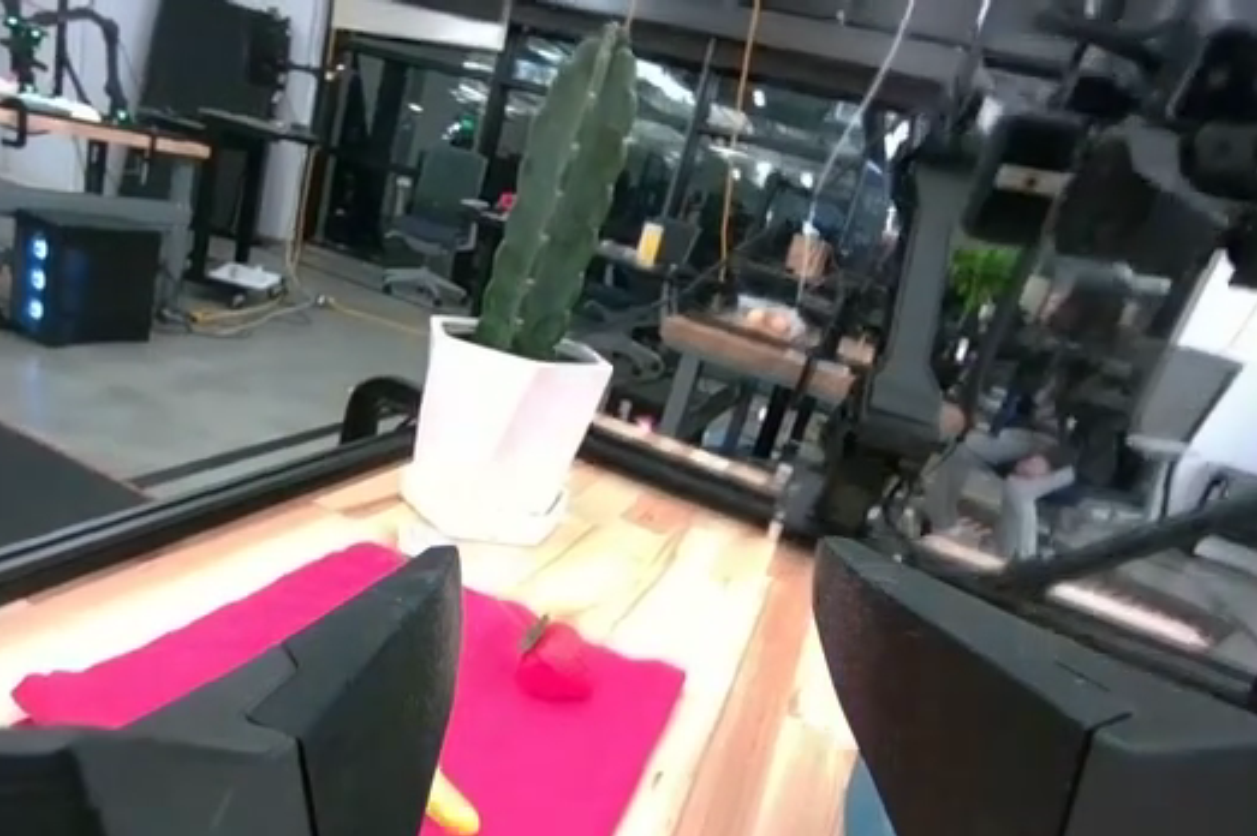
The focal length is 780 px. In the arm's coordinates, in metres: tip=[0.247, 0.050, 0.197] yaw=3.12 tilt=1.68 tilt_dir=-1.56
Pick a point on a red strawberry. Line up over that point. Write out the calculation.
Red strawberry: pixel (551, 664)
Where the gripper would land: below the picture
Error right in the picture ≈ 0.035 m
Error up in the picture ≈ 0.267 m
Picture right, in the arm's axes = (cos(yaw), sin(yaw)) = (cos(3.12), sin(3.12)) = (-1.000, 0.022)
Picture up, in the arm's axes = (-sin(yaw), cos(yaw)) = (-0.022, -1.000)
Move = error right · picture right + error up · picture up = 0.035 · (-1.000, 0.022) + 0.267 · (-0.022, -1.000) = (-0.041, -0.266) m
New position = tip + move = (0.247, 0.050) + (-0.041, -0.266) = (0.206, -0.216) m
Distance to move = √((-0.041)² + (-0.266)²) = 0.269 m
Lined up before moving (within 0.02 m)? 0.269 ≥ 0.02, so no
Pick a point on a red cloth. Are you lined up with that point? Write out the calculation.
Red cloth: pixel (541, 757)
Where the gripper would land: below the picture
Error right in the picture ≈ 0.039 m
Error up in the picture ≈ 0.224 m
Picture right, in the arm's axes = (cos(yaw), sin(yaw)) = (cos(3.12), sin(3.12)) = (-1.000, 0.022)
Picture up, in the arm's axes = (-sin(yaw), cos(yaw)) = (-0.022, -1.000)
Move = error right · picture right + error up · picture up = 0.039 · (-1.000, 0.022) + 0.224 · (-0.022, -1.000) = (-0.044, -0.223) m
New position = tip + move = (0.247, 0.050) + (-0.044, -0.223) = (0.203, -0.173) m
Distance to move = √((-0.044)² + (-0.223)²) = 0.227 m
Lined up (within 0.02 m)? 0.227 ≥ 0.02, so no
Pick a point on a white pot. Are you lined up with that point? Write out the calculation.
White pot: pixel (510, 407)
Where the gripper would land: below the picture
Error right in the picture ≈ -0.025 m
Error up in the picture ≈ 0.427 m
Picture right, in the arm's axes = (cos(yaw), sin(yaw)) = (cos(3.12), sin(3.12)) = (-1.000, 0.022)
Picture up, in the arm's axes = (-sin(yaw), cos(yaw)) = (-0.022, -1.000)
Move = error right · picture right + error up · picture up = -0.025 · (-1.000, 0.022) + 0.427 · (-0.022, -1.000) = (0.016, -0.428) m
New position = tip + move = (0.247, 0.050) + (0.016, -0.428) = (0.263, -0.378) m
Distance to move = √(0.016² + (-0.428)²) = 0.428 m
Lined up (within 0.02 m)? 0.428 ≥ 0.02, so no
